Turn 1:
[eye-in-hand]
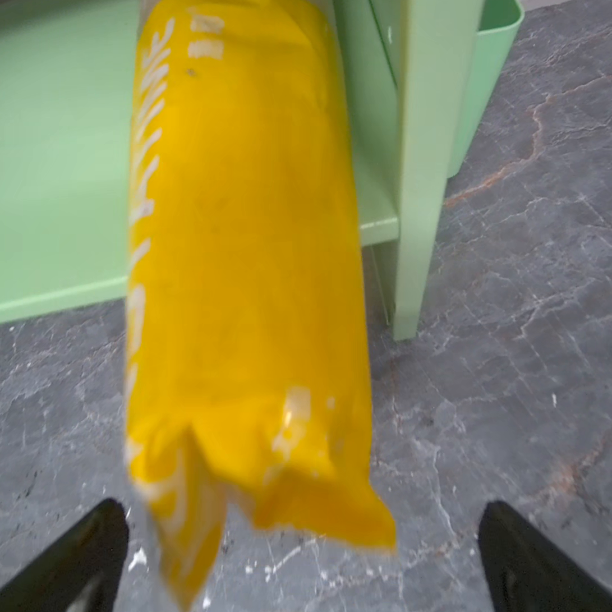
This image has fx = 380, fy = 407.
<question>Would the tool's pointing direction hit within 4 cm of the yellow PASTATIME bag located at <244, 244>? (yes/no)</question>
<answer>No</answer>
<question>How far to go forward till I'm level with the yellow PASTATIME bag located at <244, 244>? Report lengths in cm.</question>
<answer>1.3 cm</answer>
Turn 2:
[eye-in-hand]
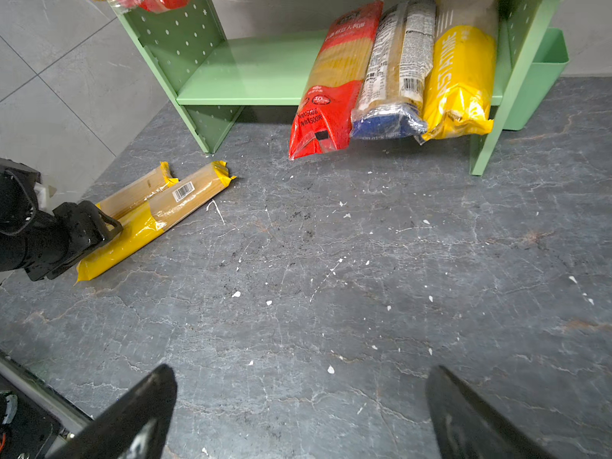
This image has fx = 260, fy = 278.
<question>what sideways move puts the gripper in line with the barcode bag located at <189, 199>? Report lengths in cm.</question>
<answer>Left 19.1 cm</answer>
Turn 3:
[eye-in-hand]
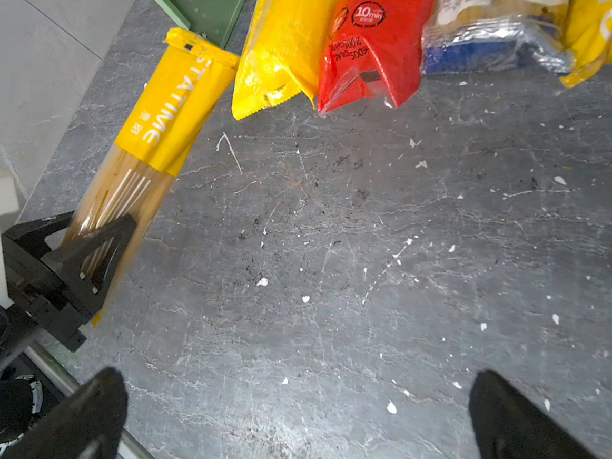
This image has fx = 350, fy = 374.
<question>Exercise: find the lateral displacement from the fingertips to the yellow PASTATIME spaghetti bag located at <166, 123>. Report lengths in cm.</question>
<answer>Left 11.7 cm</answer>
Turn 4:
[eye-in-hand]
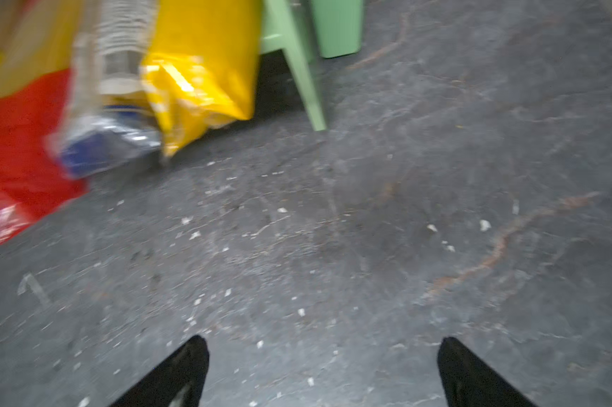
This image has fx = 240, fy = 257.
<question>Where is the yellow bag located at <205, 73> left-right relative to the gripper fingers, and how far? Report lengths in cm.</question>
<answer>Left 6.2 cm</answer>
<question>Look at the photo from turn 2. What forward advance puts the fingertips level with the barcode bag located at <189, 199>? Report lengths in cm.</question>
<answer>36.4 cm</answer>
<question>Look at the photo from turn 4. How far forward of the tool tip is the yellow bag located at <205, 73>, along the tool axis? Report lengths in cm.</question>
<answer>8.4 cm</answer>
